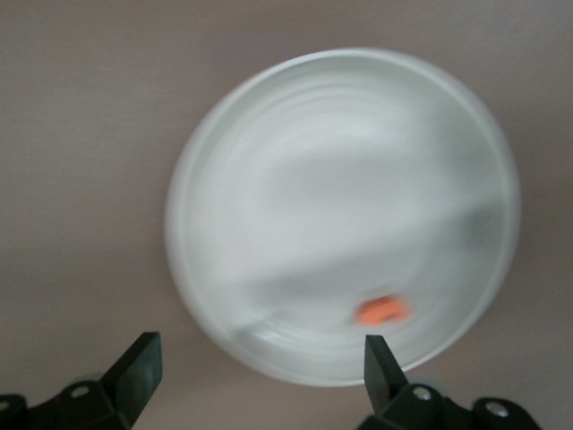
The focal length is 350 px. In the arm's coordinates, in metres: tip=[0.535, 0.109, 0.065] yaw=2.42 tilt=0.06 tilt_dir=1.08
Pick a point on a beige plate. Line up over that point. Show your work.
Beige plate: pixel (340, 161)
Where the gripper would land: (269, 292)
Gap right in the picture ≈ 0.044 m
Gap up in the picture ≈ 0.082 m
Picture right, in the arm's axes = (cos(yaw), sin(yaw)) = (cos(2.42), sin(2.42)) = (-0.751, 0.661)
Picture up, in the arm's axes = (-sin(yaw), cos(yaw)) = (-0.661, -0.751)
Move = gap right × picture right + gap up × picture up = 0.044 × (-0.751, 0.661) + 0.082 × (-0.661, -0.751) = (-0.087, -0.032) m
Goal = tip + move = (0.535, 0.109) + (-0.087, -0.032) = (0.448, 0.077) m
Distance to move = √((-0.087)² + (-0.032)²) = 0.093 m
Already lined up (within 0.02 m)? 0.093 ≥ 0.02, so no
